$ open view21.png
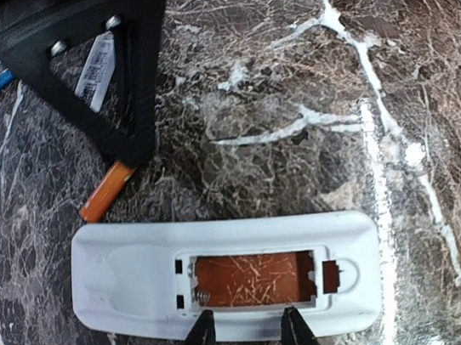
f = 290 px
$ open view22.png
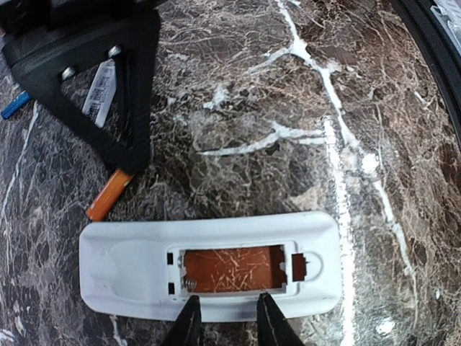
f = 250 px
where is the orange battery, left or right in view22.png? left
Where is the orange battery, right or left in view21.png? left
